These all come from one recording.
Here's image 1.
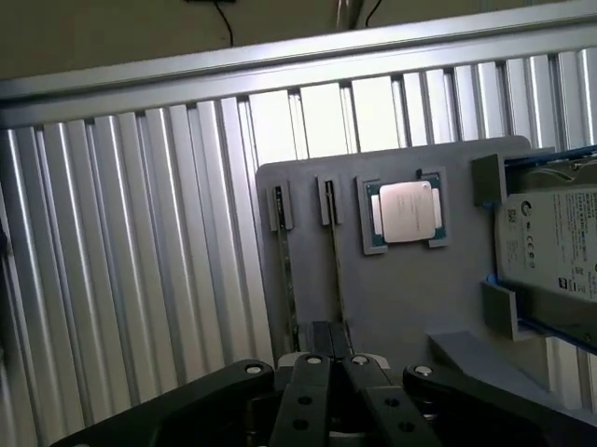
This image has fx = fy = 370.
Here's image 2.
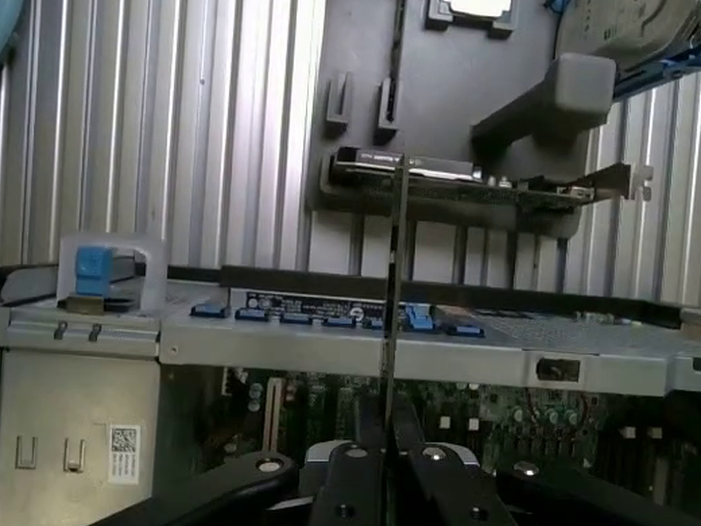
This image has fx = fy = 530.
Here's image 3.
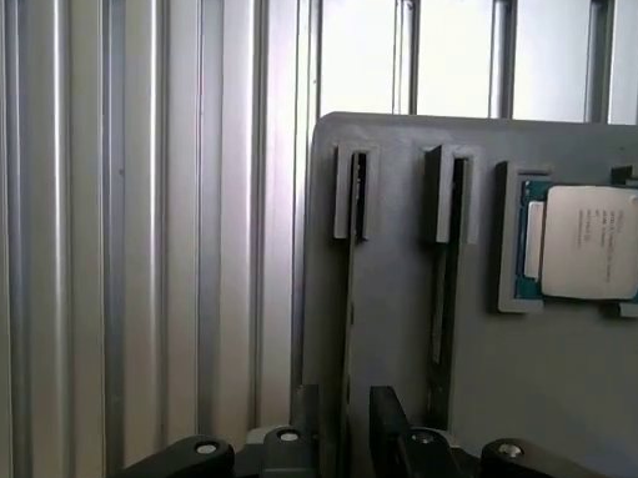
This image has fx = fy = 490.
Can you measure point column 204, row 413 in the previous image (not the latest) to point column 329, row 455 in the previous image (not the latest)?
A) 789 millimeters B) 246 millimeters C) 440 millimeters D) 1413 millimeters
B)
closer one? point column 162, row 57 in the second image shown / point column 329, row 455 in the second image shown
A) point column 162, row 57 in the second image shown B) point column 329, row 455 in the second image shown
B)
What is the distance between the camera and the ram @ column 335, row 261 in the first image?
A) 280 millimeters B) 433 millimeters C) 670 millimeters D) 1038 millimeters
A)
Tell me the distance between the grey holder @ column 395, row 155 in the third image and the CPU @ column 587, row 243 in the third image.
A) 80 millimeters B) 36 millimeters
A)
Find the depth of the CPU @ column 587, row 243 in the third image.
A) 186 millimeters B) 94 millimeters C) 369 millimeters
A)
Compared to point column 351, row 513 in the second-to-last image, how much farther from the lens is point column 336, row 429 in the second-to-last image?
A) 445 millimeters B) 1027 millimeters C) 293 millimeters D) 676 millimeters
C)
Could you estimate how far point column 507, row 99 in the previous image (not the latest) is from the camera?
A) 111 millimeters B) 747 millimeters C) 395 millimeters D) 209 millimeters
C)
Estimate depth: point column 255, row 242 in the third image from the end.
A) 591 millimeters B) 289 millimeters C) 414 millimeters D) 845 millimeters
B)
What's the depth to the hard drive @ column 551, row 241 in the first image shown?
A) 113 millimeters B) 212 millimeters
B)
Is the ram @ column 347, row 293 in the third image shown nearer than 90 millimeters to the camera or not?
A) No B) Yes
A)
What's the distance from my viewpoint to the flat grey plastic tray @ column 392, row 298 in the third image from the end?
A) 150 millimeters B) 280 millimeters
B)
